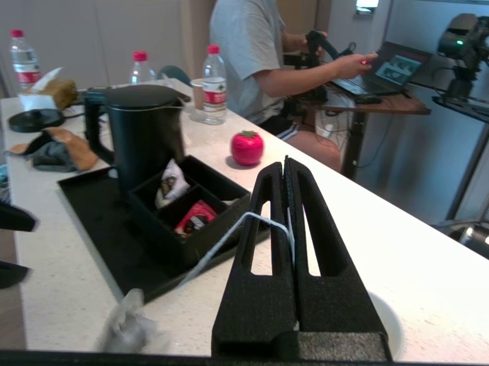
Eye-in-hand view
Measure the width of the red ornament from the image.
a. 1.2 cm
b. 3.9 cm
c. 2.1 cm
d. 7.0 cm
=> d.
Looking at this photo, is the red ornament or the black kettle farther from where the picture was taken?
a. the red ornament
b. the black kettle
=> a.
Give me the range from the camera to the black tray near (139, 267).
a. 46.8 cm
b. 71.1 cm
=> a.
